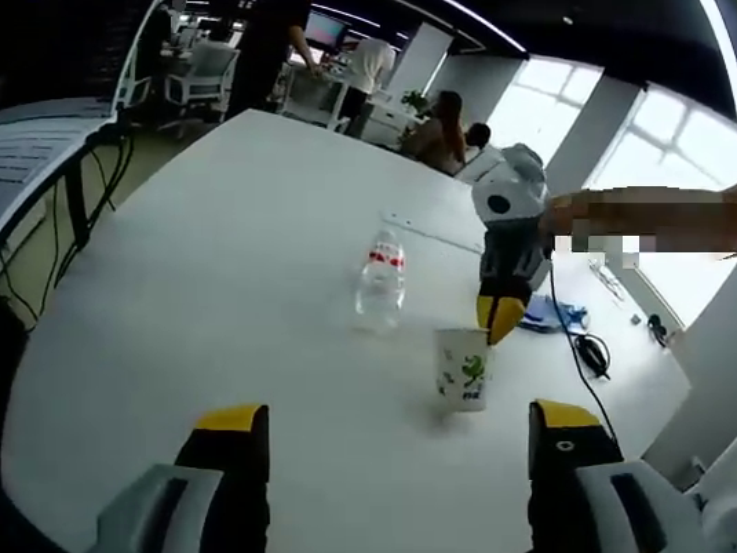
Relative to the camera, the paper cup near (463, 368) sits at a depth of 25.3 cm.
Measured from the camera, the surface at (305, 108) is 219.5 cm away.
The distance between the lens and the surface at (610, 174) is 202.3 cm.
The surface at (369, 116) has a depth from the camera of 282.2 cm.
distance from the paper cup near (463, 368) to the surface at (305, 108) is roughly 257.3 cm
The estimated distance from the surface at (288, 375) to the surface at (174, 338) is 11.7 cm.
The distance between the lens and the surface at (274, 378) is 24.3 cm.
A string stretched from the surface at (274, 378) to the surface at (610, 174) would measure 326.8 cm.
